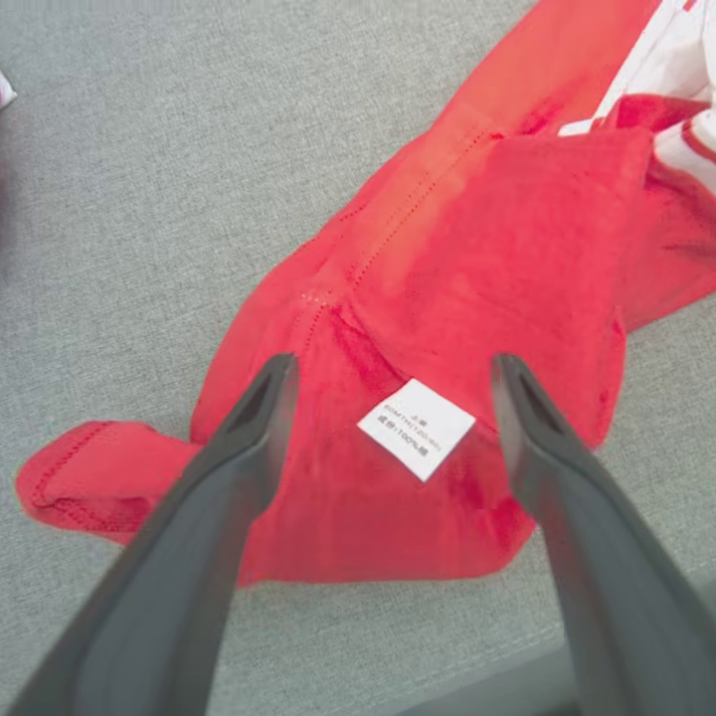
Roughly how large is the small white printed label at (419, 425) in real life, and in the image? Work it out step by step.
Physical size ~ 2.6 cm
Edges: (387, 398), (451, 452)
Size in pixels = sqrt((451 - 387)**2 + (452 - 398)**2) = 84 px
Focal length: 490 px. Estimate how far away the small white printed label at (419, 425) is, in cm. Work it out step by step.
Distance = focal length * physical size / size in pixels = 490 * 2.6 / 84 = 15.2 cm
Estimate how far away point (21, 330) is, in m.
0.222
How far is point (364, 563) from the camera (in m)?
0.171
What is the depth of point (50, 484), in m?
0.157
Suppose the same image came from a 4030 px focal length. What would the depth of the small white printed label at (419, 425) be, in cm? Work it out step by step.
Distance = focal length * physical size / size in pixels = 4030 * 2.6 / 84 = 124.7 cm
